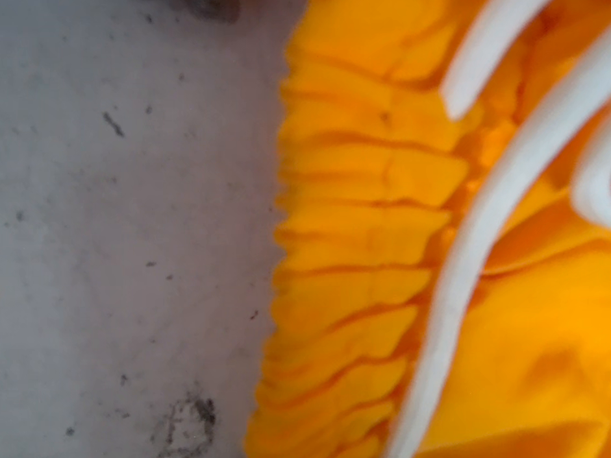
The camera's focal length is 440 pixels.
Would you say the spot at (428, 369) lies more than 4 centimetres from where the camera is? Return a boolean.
true
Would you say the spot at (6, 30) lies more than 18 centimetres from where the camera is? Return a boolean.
false
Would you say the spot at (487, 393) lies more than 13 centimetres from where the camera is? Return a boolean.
false
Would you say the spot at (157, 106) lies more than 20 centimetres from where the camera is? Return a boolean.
false
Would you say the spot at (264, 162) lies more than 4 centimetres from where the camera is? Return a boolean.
true
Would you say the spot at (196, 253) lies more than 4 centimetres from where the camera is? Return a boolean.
true
